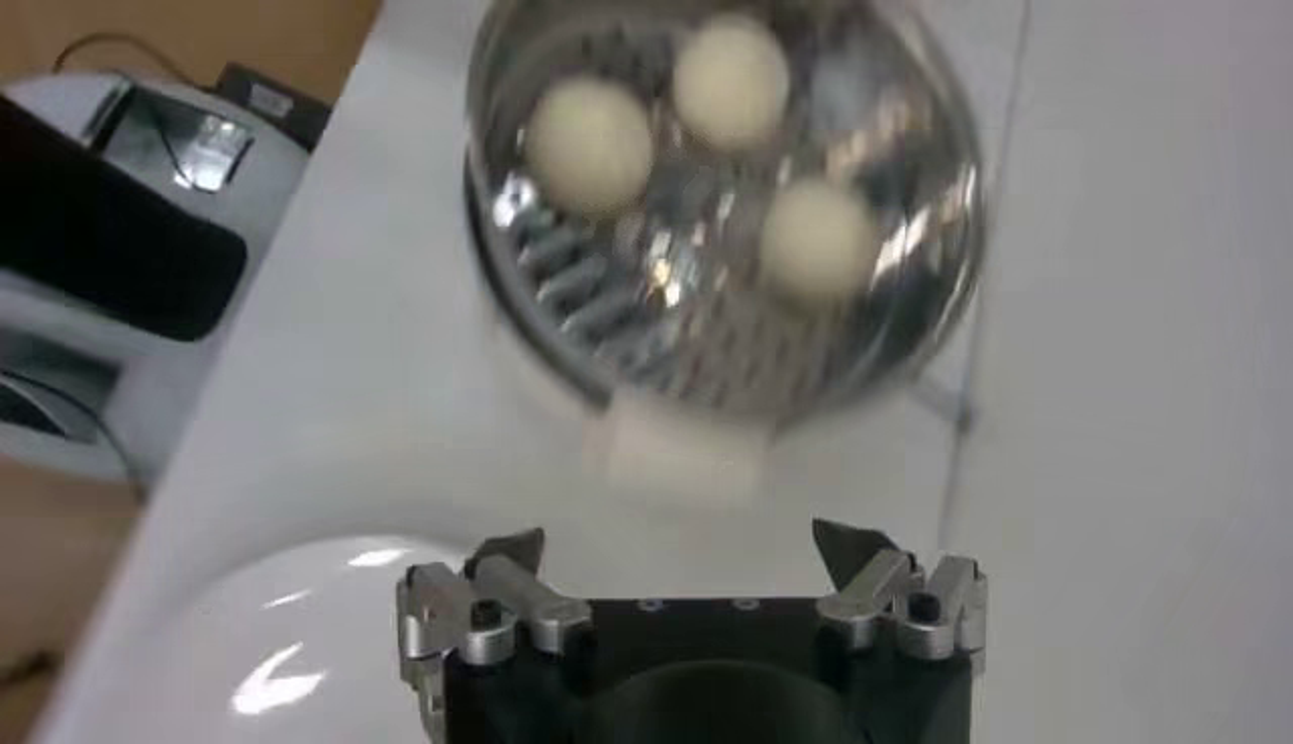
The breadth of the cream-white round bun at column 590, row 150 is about 2.8 inches.
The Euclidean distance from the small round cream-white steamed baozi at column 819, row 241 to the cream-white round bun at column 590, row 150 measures 5.7 inches.
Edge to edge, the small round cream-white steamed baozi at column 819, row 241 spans 2.9 inches.
